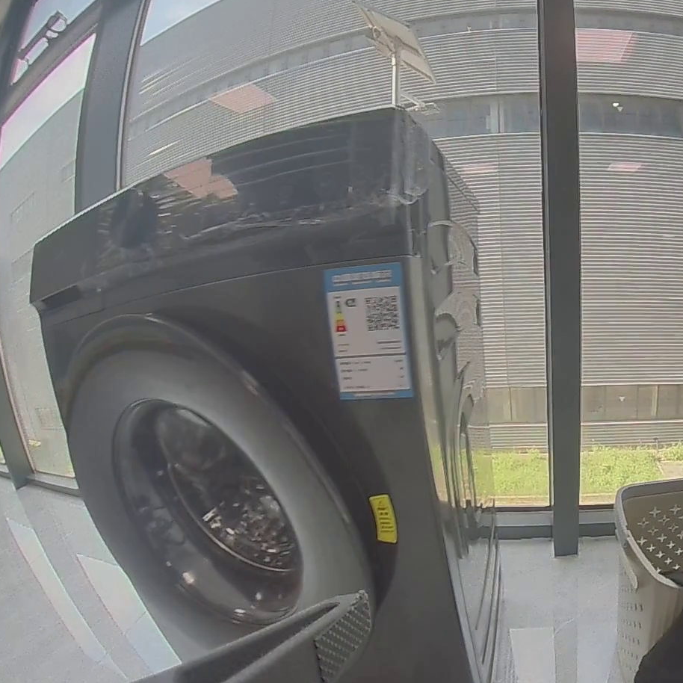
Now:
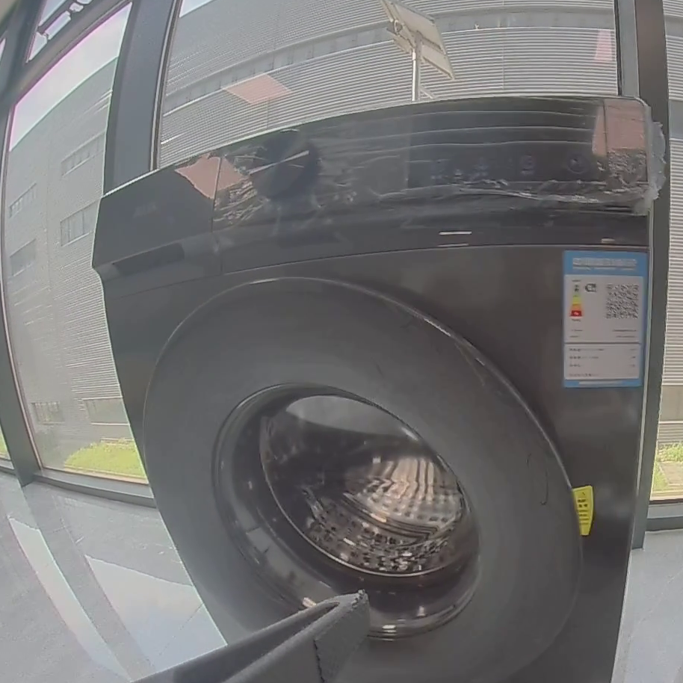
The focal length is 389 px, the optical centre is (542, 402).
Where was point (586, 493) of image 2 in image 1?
[384, 501]
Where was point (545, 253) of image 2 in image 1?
[309, 274]
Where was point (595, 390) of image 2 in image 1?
[375, 401]
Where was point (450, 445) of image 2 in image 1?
[260, 455]
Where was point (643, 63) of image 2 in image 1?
[551, 56]
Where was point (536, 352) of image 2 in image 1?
[314, 367]
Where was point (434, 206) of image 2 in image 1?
[222, 243]
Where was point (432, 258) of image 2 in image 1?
[227, 289]
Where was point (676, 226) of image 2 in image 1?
[601, 221]
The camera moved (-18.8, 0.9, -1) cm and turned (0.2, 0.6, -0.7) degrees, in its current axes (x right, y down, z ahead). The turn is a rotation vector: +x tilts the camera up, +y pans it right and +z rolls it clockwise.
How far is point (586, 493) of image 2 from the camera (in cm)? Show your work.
Match in image 1: (384, 501)
Lens distortion: too large to triangulate
Depth by eye ≈ 34.8 cm
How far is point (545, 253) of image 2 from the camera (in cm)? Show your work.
Match in image 1: (309, 274)
Lens distortion: too large to triangulate
Depth by eye ≈ 28.0 cm
